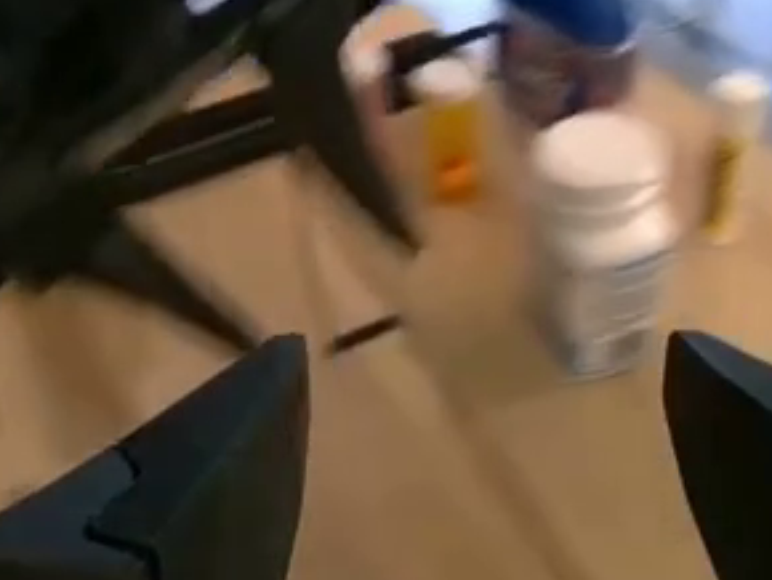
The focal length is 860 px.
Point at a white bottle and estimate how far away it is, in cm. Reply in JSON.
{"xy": [605, 227], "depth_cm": 26.7}
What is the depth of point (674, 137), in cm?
41.5
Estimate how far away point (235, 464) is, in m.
0.074
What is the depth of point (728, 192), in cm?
33.3
